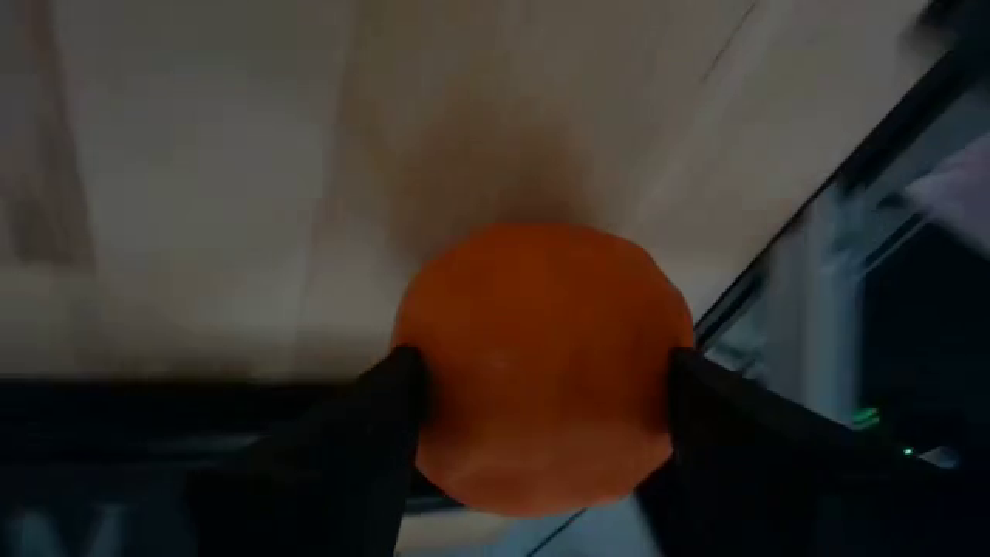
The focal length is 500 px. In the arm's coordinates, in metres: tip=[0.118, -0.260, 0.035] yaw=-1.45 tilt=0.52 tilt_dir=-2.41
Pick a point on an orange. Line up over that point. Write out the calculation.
Orange: pixel (539, 364)
Where the gripper would land: (545, 370)
Gap right in the picture: about -0.005 m
Gap up in the picture: about 0.013 m
Picture right, in the arm's axes = (cos(yaw), sin(yaw)) = (cos(-1.45), sin(-1.45)) = (0.121, -0.993)
Picture up, in the arm's axes = (-sin(yaw), cos(yaw)) = (0.993, 0.121)
Move = gap right * picture right + gap up * picture up = -0.005 * (0.121, -0.993) + 0.013 * (0.993, 0.121) = (0.012, 0.007) m
Target = tip + move = (0.118, -0.260) + (0.012, 0.007) = (0.130, -0.253) m
Length of the move = sqrt(0.012^2 + 0.007^2) = 0.014 m
Already lined up (within 0.02 m)? 0.014 < 0.02, so yes
